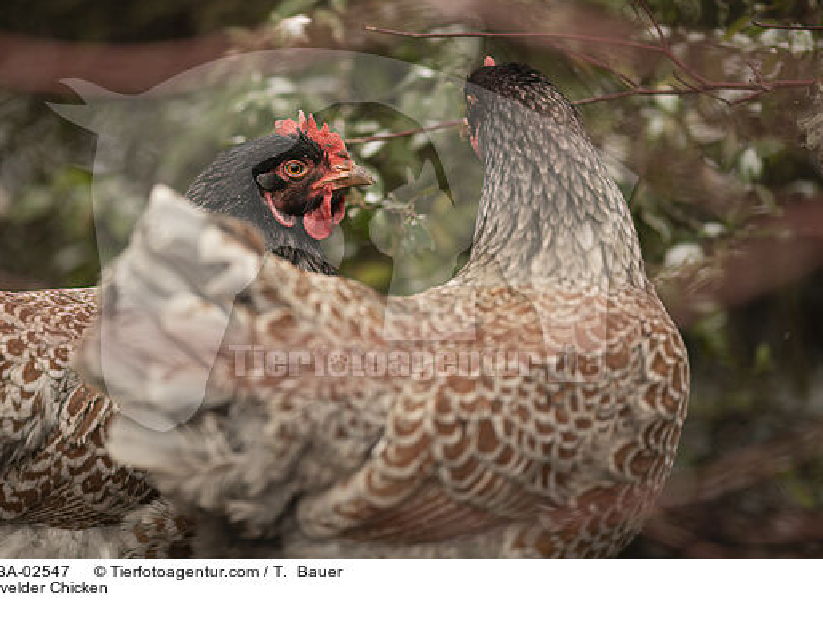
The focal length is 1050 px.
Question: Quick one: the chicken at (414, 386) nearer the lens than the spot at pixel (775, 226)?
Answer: yes

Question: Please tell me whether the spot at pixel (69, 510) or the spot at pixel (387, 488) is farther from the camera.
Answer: spot at pixel (69, 510)

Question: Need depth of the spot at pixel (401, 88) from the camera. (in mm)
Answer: 670

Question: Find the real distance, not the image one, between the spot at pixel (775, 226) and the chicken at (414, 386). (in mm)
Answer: 287

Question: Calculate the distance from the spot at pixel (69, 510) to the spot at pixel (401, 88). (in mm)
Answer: 340

